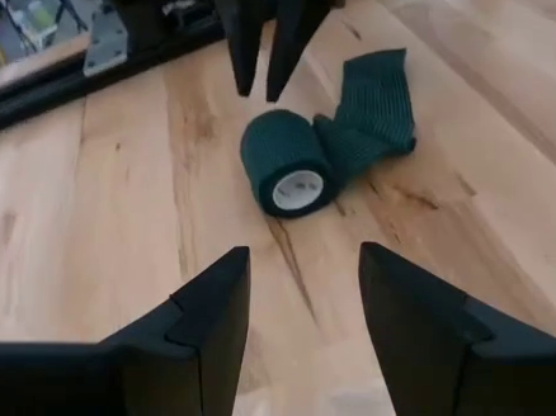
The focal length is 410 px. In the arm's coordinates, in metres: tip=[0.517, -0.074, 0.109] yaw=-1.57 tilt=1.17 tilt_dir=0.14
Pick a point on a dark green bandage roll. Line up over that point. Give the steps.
Dark green bandage roll: pixel (304, 157)
Where the gripper would land: (370, 403)
Gap right in the image ≈ -0.011 m
Gap up in the image ≈ 0.118 m
Image right, in the arm's axes = (cos(yaw), sin(yaw)) = (cos(-1.57), sin(-1.57)) = (0.001, -1.000)
Image up, in the arm's axes = (-sin(yaw), cos(yaw)) = (1.000, 0.001)
Move = gap right × image right + gap up × image up = -0.011 × (0.001, -1.000) + 0.118 × (1.000, 0.001) = (0.118, 0.011) m
Goal = tip + move = (0.517, -0.074) + (0.118, 0.011) = (0.635, -0.063) m
Distance to move = √(0.118² + 0.011²) = 0.119 m
Lined up before the move (within 0.02 m)? 0.119 ≥ 0.02, so no
